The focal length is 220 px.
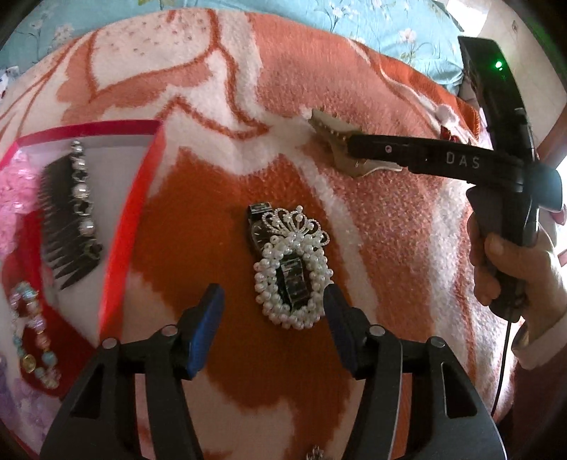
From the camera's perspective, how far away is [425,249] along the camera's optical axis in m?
0.158

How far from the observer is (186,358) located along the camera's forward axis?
0.212 feet

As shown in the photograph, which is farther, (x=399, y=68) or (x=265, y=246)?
(x=399, y=68)

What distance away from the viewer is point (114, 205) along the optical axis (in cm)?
12.1

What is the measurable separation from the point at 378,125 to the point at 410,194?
103mm

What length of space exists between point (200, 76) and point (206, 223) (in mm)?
192

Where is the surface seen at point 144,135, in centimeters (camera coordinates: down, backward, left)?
(-7.6, -13.8, 10.0)

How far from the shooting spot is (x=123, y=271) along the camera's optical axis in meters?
0.099

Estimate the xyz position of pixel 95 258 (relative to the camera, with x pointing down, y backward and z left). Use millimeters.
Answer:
(15, -98, 105)

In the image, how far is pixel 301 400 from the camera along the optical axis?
107 mm

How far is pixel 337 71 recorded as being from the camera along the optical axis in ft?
0.844

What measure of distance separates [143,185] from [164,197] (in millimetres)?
21

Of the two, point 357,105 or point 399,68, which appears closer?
point 357,105

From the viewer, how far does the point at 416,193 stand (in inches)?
7.36

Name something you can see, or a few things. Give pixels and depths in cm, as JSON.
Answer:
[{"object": "oval pearl-beaded clip", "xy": [292, 272], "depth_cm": 13.7}, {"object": "red-rimmed tray", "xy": [138, 198], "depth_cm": 11.5}]

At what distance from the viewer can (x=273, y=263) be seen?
13.3 cm

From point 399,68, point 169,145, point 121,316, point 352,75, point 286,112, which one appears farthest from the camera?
point 399,68

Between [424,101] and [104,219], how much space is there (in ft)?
1.772
